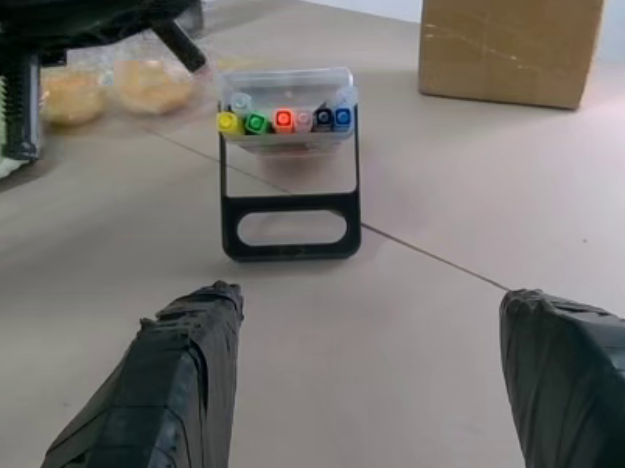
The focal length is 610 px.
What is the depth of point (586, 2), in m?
0.442
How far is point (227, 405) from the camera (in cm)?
8.6
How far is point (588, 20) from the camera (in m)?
0.448
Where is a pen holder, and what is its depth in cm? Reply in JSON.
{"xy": [289, 115], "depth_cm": 32.0}
